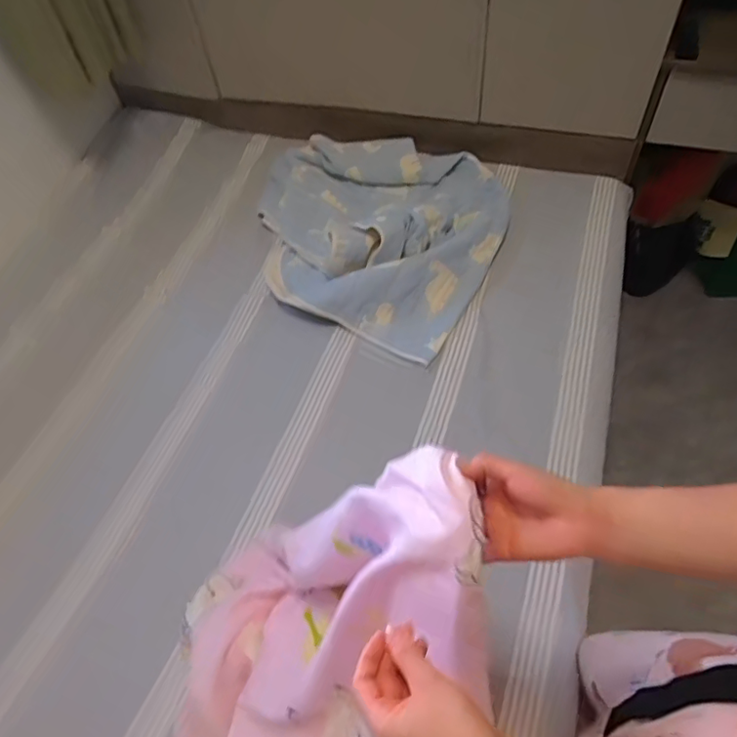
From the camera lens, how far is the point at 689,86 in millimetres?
1119

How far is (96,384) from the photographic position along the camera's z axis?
124.8 cm

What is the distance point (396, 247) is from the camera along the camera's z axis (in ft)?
3.619

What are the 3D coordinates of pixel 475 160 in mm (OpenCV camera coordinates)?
(259, -502, 1330)

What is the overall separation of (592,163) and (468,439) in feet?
2.423

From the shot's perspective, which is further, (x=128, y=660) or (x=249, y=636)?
(x=128, y=660)

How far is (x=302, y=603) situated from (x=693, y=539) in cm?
55.2

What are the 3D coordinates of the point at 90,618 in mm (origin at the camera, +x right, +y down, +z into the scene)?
(-565, 507, 1123)

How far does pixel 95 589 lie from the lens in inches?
45.29

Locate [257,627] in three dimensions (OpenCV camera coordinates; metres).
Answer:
(-0.158, 0.366, 0.784)

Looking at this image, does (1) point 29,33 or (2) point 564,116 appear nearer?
(1) point 29,33

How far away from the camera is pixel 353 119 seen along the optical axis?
1.379 metres

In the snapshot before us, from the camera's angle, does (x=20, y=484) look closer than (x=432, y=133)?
Yes

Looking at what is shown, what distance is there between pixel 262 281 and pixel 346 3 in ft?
2.748

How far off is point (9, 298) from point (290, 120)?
79.1 centimetres

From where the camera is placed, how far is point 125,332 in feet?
4.108

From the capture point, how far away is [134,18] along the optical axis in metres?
1.295

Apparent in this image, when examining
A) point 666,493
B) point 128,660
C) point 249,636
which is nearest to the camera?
point 666,493

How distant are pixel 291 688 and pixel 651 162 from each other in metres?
1.351

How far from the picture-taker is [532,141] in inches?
51.68

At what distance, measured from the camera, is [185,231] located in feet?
4.201

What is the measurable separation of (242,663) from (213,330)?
705 millimetres

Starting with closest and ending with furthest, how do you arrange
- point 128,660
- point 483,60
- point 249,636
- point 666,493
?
point 666,493 → point 249,636 → point 128,660 → point 483,60
